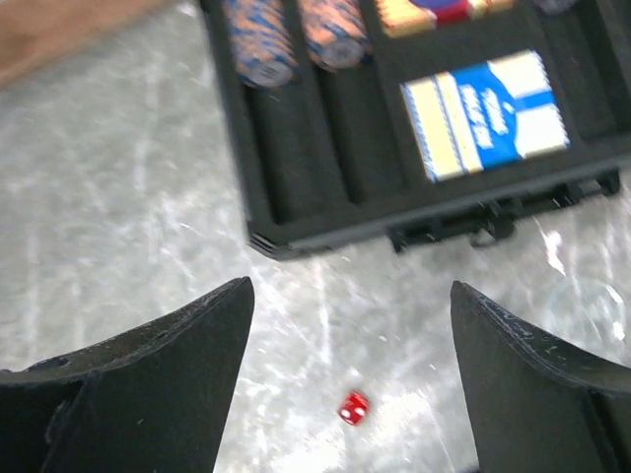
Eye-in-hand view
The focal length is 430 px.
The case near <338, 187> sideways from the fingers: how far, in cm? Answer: Left 1.4 cm
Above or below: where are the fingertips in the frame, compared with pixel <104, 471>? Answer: Above
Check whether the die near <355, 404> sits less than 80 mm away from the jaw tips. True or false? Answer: False
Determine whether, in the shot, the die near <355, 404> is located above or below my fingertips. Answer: Below
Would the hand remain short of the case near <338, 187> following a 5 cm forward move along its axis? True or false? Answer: True
